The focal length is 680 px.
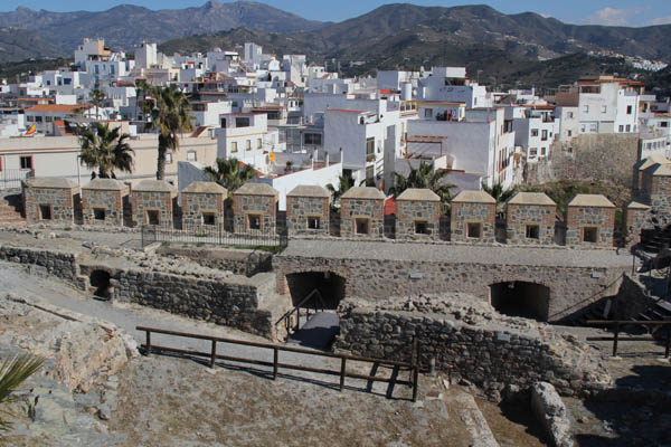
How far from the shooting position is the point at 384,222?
18.0 meters

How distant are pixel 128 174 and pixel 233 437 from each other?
25.5 metres

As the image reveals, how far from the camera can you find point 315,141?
125 feet

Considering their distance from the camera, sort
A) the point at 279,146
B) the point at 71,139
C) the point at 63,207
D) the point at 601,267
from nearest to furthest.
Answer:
the point at 601,267 < the point at 63,207 < the point at 71,139 < the point at 279,146

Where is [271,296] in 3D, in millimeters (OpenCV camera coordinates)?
(-1487, 1694, 15648)

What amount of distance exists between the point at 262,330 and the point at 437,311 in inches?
155

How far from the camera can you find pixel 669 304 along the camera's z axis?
14234 mm

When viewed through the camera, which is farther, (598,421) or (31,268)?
(31,268)

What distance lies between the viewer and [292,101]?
2287 inches

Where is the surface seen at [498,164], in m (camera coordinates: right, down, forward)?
(10.18, -3.67, 42.34)

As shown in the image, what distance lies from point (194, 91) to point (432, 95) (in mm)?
27957

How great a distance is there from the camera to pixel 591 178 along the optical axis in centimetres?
6206

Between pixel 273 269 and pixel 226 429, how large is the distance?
284 inches

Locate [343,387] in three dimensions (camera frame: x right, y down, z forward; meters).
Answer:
(0.14, 2.77, 11.43)

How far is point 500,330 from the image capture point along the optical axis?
12.2 metres

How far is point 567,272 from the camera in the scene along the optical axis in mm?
16172

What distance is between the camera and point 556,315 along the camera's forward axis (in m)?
16.4

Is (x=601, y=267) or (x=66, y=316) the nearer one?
(x=66, y=316)

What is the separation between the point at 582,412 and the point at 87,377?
8077 mm

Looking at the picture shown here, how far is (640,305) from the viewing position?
1509 cm

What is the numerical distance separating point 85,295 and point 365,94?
39183mm

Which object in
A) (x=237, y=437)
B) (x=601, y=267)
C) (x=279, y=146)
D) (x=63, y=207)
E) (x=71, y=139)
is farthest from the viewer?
(x=279, y=146)

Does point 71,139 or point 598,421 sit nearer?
point 598,421
